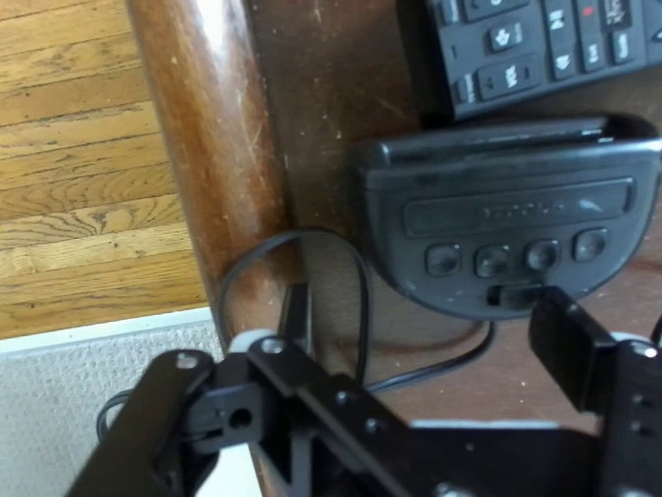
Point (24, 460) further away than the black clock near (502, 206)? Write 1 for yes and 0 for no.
1
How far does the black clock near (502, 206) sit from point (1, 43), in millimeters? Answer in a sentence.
The direct distance between point (1, 43) and the black clock near (502, 206) works out to 937mm.
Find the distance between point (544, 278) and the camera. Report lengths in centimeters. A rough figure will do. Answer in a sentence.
From the viewpoint of this photo, point (544, 278) is 17cm away.
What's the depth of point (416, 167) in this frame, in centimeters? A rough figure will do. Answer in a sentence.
Point (416, 167) appears at a camera distance of 16cm.
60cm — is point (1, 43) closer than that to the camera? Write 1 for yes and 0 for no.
0
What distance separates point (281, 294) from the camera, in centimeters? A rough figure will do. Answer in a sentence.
Point (281, 294) appears at a camera distance of 19cm.
